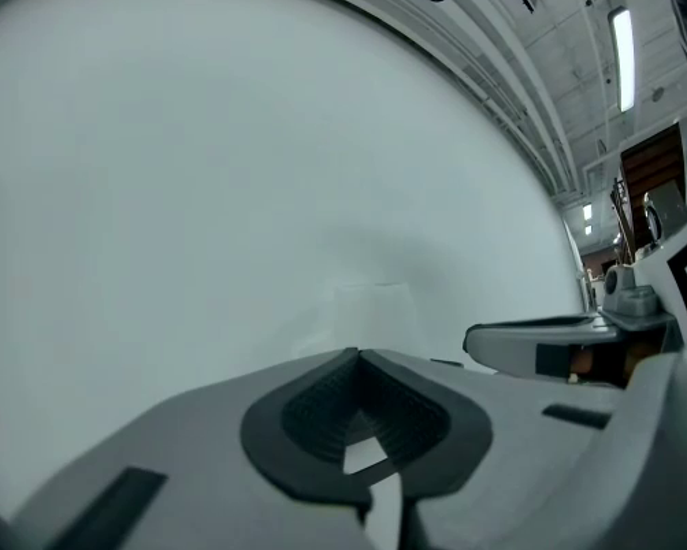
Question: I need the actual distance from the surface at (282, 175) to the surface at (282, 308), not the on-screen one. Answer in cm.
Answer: 18 cm

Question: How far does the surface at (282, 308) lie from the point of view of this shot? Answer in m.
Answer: 0.24 m

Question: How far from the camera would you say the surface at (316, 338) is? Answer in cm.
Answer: 25 cm

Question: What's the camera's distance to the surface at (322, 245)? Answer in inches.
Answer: 11 in

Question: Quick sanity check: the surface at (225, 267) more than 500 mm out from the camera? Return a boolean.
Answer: false

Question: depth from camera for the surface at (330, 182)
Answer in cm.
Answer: 29 cm

